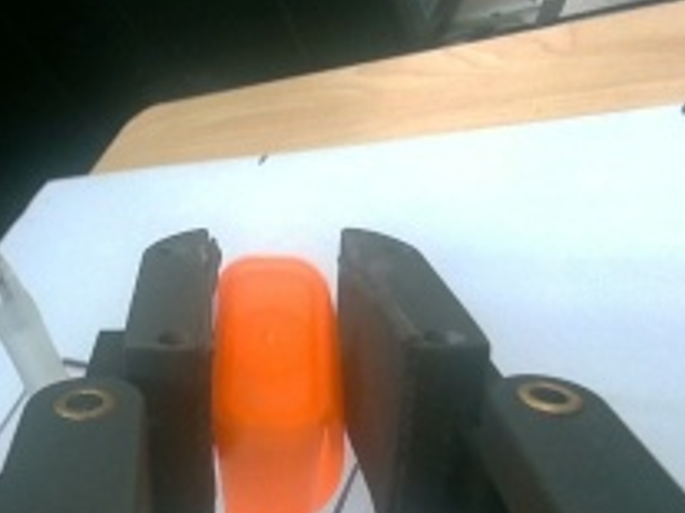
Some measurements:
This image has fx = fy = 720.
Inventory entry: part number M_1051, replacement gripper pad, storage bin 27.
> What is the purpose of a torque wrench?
A torque wrench is used to tighten a fastener to a specified torque.
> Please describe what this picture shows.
The picture shows a bright orange object between the two dark jaws of a gripper, above a white surface with a light wooden edge beyond it.
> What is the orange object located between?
The orange object is located between the two dark jaws of the gripper.
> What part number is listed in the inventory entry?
The part number listed is M_1051.
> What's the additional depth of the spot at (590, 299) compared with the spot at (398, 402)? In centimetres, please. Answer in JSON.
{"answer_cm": 17.3}
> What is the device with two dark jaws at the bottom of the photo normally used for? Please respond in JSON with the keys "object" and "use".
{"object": "gripper", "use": "grasping and holding objects"}
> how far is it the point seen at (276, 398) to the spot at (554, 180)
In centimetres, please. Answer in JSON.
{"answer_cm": 23.3}
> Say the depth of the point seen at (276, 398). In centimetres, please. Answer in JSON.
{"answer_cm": 8.7}
